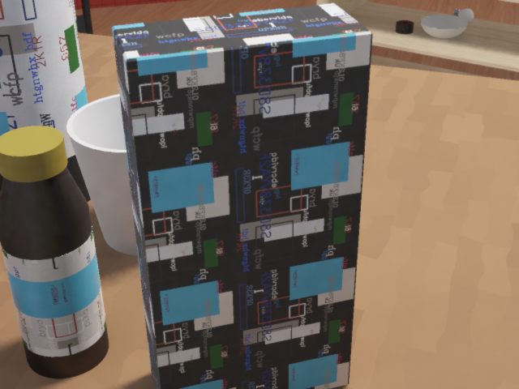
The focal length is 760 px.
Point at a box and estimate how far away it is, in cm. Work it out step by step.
Pixel: (246, 192)
Endpoints: (133, 216), (361, 192)
Apparent span = sqrt((361 - 133)**2 + (216 - 192)**2) = 229 px
Actual span ~ 9.6 cm
Depth = focal length * actual span / apparent span = 760 * 9.6 / 229 = 31.9 cm
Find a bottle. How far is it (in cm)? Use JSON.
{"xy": [50, 255], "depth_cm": 35.0}
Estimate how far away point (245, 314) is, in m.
0.34
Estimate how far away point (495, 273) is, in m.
0.46
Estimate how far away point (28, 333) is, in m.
0.38
